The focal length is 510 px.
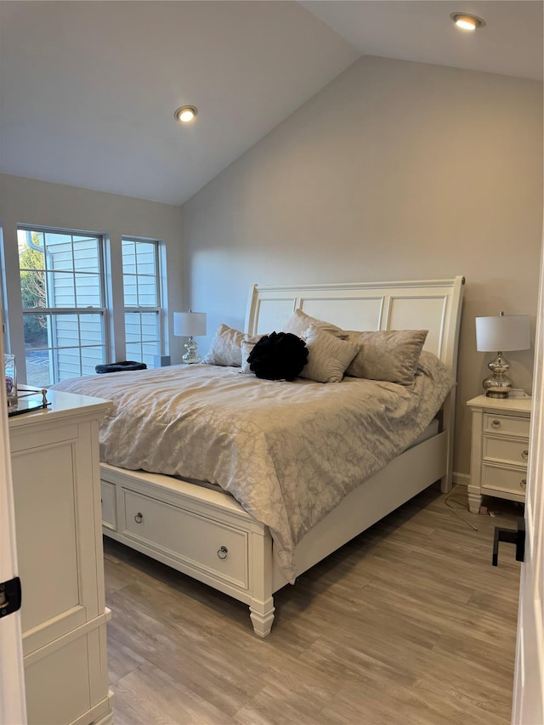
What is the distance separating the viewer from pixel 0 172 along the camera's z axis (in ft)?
12.6

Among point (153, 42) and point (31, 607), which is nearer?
point (31, 607)

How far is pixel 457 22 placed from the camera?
2.59 meters

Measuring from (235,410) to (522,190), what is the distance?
2.42 m

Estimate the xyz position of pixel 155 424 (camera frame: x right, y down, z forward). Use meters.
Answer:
(-0.56, 0.30, 2.45)

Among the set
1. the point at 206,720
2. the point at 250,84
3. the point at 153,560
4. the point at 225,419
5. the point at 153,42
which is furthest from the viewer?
the point at 250,84

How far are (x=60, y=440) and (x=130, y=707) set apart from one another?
1.00 metres

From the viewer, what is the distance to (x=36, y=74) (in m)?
3.20

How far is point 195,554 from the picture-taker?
2.29 meters

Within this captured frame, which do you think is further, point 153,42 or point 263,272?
point 263,272

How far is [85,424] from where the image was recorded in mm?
1418

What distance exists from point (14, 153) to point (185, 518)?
3044 mm

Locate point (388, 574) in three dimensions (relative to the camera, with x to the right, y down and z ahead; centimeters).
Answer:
(57, 104, 249)

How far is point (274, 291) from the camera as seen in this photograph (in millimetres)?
4582

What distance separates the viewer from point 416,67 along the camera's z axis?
143 inches

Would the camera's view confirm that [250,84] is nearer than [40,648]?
No

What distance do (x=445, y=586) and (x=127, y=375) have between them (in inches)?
89.6

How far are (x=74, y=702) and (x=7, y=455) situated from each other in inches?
42.9

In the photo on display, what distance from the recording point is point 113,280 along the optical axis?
15.5 feet

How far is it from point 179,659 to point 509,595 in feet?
4.84

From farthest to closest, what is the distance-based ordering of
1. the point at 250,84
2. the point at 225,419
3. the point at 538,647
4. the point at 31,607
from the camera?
the point at 250,84
the point at 225,419
the point at 31,607
the point at 538,647

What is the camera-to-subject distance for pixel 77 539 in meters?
1.41

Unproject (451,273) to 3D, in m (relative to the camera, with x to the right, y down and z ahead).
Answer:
(1.28, -0.63, 3.62)
